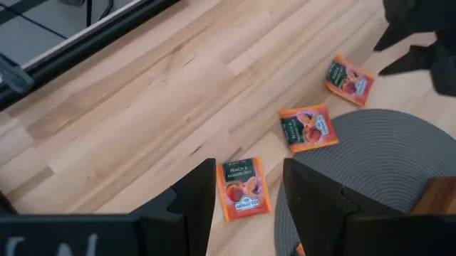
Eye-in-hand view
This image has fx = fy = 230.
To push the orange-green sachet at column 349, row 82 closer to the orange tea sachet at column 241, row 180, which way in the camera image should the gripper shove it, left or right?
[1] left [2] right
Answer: [1]
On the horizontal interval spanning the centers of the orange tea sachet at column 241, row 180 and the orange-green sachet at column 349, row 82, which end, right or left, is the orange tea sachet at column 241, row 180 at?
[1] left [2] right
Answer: [1]
